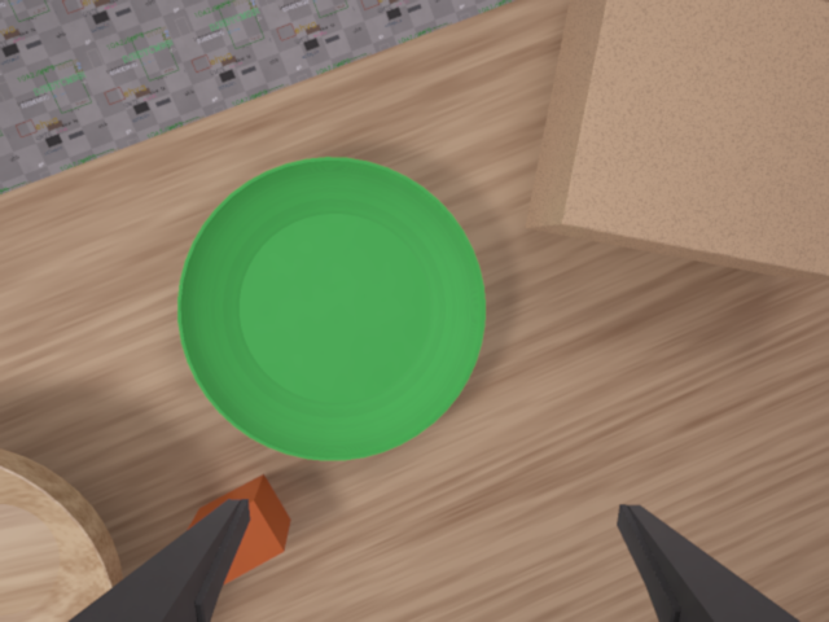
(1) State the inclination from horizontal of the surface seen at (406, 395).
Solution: approximately 29 degrees
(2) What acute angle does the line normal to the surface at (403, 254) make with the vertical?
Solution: approximately 1 degree
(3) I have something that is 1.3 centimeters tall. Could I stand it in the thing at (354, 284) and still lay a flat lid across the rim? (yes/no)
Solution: yes
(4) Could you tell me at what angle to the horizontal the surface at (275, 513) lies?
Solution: approximately 90 degrees
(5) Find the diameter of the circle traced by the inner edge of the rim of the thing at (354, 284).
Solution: approximately 20.2 centimeters
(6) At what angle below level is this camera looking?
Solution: approximately 81 degrees
